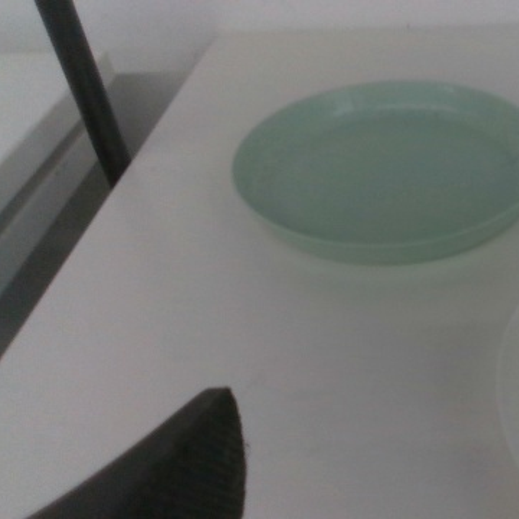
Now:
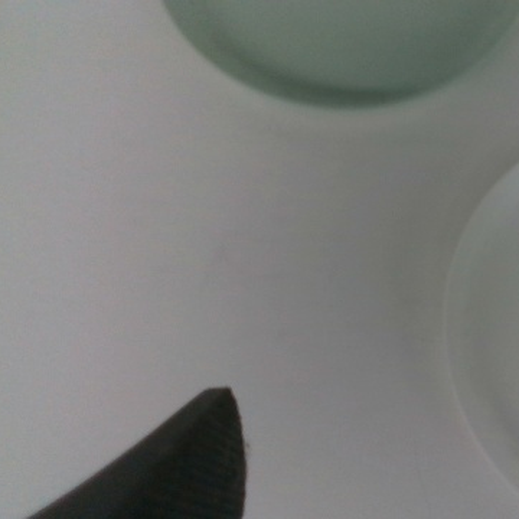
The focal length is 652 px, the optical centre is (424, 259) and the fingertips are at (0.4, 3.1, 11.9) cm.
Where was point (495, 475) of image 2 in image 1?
out of view
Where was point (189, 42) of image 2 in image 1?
[259, 227]
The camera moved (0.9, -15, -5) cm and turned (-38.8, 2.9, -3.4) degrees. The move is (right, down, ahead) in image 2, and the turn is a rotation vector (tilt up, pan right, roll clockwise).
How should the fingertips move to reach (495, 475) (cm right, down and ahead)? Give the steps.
Same point in image 1: out of view, so can't triangulate
Estimated depth ≈ 28.5 cm
Right of the camera = (x − centre x) × depth ÷ focal length = (495 − 424) × 28.5 ÷ 652 = 3.1 cm
Down from the camera = (y − centre y) × depth ÷ focal length = (475 − 259) × 28.5 ÷ 652 = 9.4 cm
From the fingertips = (right, down, depth) − fingertips = (3.1, 9.4, 28.5) − (0.4, 3.1, 11.9) = (2.7, 6.3, 16.6) cm
Between the fingers? no
